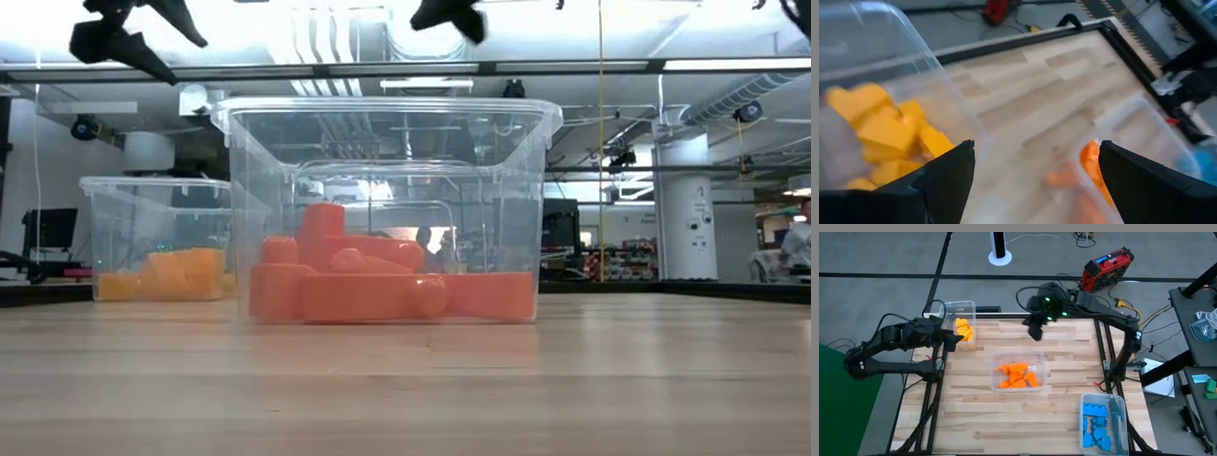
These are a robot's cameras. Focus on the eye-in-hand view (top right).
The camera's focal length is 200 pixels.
- fingertips to the yellow blocks @ x=881, y=134 along approach axis (m): 0.159
- L/R of the yellow blocks @ x=881, y=134 w.r.t. gripper: left
